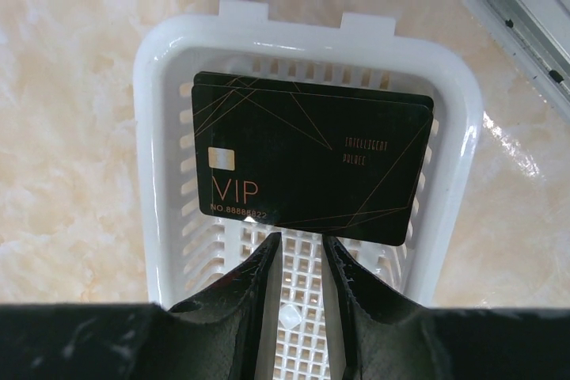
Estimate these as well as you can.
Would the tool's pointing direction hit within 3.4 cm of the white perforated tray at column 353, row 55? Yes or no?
No.
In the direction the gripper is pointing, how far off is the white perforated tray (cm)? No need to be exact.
1 cm.
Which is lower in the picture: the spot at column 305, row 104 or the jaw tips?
The jaw tips.
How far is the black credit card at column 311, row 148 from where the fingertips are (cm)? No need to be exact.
4 cm.
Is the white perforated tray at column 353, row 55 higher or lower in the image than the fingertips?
Higher.
